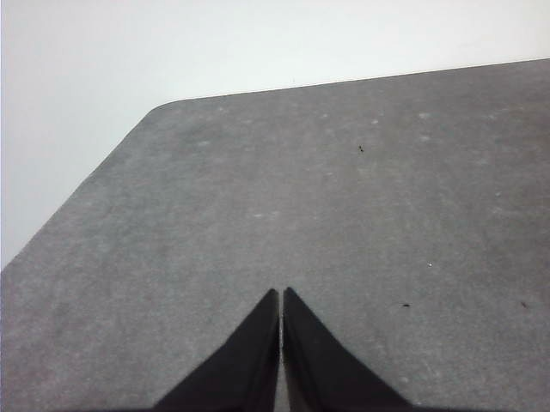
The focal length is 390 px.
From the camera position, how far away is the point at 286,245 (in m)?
0.327

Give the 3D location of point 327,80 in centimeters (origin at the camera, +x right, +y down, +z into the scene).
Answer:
(8.1, -22.2, 68.4)

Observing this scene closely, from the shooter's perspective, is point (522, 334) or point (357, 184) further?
point (357, 184)

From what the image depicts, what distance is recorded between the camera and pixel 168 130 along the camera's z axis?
598 millimetres

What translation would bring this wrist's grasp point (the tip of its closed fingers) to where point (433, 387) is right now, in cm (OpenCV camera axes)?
(8.1, 6.8, 8.8)

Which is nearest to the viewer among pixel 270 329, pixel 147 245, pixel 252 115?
pixel 270 329

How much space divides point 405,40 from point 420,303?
20.79 inches

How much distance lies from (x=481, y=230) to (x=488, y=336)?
10.6cm

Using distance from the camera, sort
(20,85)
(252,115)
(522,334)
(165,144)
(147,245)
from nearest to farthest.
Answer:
(522,334) < (147,245) < (165,144) < (252,115) < (20,85)

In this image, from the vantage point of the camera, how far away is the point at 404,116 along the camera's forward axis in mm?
527

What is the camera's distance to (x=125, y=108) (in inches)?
28.11

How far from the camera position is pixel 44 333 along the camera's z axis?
0.279m

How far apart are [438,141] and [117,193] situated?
0.372 metres

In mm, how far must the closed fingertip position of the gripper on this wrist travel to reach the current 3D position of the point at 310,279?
170

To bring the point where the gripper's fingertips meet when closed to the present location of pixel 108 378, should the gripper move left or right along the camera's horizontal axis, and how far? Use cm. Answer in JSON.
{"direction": "left", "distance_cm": 10.7}

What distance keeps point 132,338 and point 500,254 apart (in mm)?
269

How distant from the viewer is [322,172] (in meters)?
0.424

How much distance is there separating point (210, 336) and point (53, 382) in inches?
3.89

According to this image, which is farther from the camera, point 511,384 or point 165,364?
point 165,364

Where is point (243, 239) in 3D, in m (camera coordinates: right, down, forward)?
(-0.033, 0.029, 0.341)

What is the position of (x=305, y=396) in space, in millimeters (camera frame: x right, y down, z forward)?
(5, 40, 83)

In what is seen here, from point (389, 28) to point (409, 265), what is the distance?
0.490m

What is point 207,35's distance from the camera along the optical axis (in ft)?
2.126

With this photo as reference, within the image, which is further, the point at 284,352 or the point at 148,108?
the point at 148,108

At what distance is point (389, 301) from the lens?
264mm

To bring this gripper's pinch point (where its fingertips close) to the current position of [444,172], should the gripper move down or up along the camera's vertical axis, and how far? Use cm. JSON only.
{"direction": "up", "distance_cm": 6.4}

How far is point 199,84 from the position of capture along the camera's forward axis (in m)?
0.690
